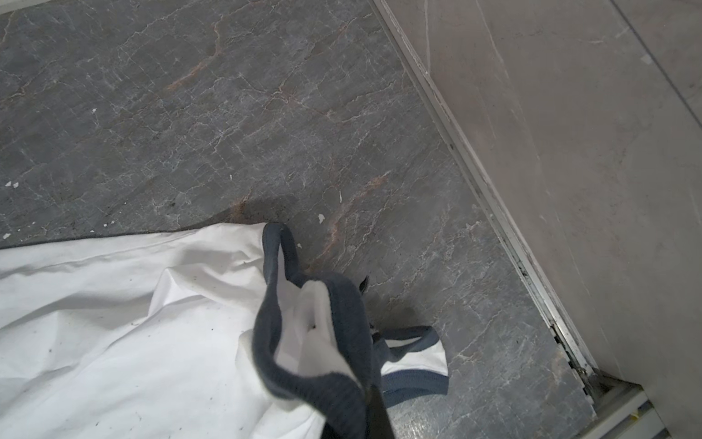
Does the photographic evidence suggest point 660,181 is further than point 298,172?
No

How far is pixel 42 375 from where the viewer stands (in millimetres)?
276

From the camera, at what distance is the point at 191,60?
0.393m

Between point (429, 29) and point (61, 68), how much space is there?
46.3cm

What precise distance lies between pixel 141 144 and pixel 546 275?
529 millimetres

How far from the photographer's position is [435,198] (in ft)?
1.214

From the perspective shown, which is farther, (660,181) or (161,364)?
(161,364)

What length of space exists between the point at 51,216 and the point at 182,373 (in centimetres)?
21.7

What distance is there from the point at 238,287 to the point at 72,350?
0.495 feet

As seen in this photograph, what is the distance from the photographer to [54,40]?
386 mm

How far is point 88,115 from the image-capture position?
365 mm

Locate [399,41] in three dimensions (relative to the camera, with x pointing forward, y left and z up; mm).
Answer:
(427, -68, 231)

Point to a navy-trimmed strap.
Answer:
(311,376)

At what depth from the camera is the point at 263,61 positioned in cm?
40.0

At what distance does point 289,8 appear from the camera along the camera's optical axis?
42.3cm

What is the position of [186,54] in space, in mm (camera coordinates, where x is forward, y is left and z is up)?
(394, 205, 194)

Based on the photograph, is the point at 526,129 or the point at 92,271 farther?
the point at 526,129

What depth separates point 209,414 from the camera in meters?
0.281
